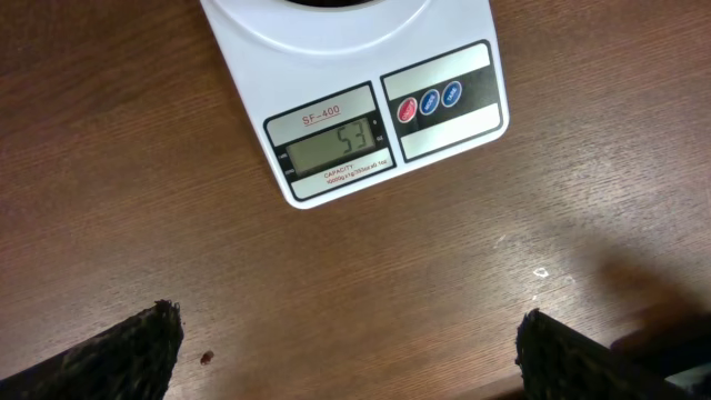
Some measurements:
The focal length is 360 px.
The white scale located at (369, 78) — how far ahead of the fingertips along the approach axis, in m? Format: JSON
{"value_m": 0.149}
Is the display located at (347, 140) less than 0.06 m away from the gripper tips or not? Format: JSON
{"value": false}
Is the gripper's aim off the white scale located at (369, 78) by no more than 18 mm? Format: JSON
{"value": false}
